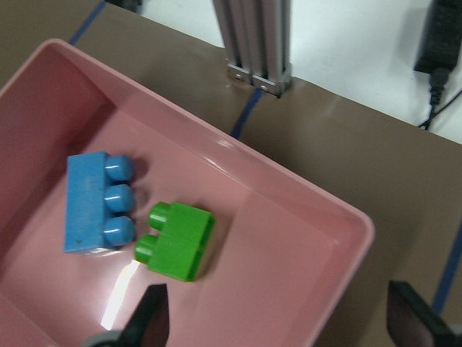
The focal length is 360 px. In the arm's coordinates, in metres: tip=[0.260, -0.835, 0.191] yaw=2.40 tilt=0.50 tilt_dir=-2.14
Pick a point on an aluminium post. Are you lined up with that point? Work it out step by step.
Aluminium post: at (252, 29)
Going straight down, the gripper lands at: (282, 298)
Offset right in the image ≈ -0.013 m
Offset up in the image ≈ 0.208 m
Image right, in the arm's axes = (cos(yaw), sin(yaw)) = (cos(2.40), sin(2.40)) = (-0.737, 0.675)
Image up, in the arm's axes = (-sin(yaw), cos(yaw)) = (-0.675, -0.737)
Move = offset right × image right + offset up × image up = -0.013 × (-0.737, 0.675) + 0.208 × (-0.675, -0.737) = (-0.131, -0.162) m
Goal = tip + move = (0.260, -0.835) + (-0.131, -0.162) = (0.129, -0.997) m
Distance to move = √((-0.131)² + (-0.162)²) = 0.208 m
Lined up (within 0.02 m)? 0.208 ≥ 0.02, so no
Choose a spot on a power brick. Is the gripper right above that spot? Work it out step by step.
Power brick: at (440, 21)
Going straight down, the gripper lands at: (282, 298)
Offset right in the image ≈ 0.208 m
Offset up in the image ≈ 0.314 m
Image right, in the arm's axes = (cos(yaw), sin(yaw)) = (cos(2.40), sin(2.40)) = (-0.737, 0.675)
Image up, in the arm's axes = (-sin(yaw), cos(yaw)) = (-0.675, -0.737)
Move = offset right × image right + offset up × image up = 0.208 × (-0.737, 0.675) + 0.314 × (-0.675, -0.737) = (-0.365, -0.091) m
Goal = tip + move = (0.260, -0.835) + (-0.365, -0.091) = (-0.105, -0.926) m
Distance to move = √((-0.365)² + (-0.091)²) = 0.376 m
Lined up (within 0.02 m)? 0.376 ≥ 0.02, so no
